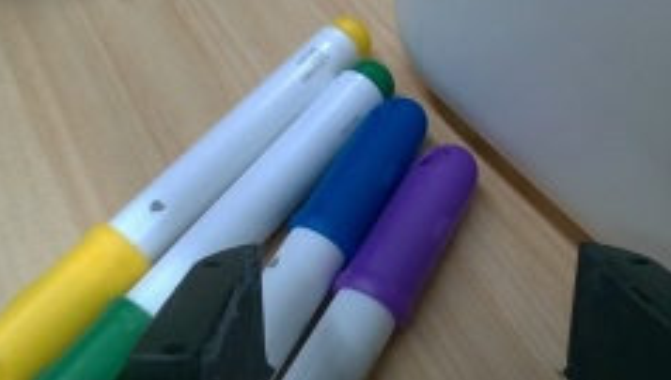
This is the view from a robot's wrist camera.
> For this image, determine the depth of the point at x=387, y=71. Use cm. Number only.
16.7
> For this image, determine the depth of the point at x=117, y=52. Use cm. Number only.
19.8
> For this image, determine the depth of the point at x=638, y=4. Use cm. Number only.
9.3
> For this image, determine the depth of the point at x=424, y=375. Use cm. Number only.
12.9
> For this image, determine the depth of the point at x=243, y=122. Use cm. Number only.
15.6
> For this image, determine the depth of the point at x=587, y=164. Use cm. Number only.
12.4
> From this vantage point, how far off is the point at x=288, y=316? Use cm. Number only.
12.5
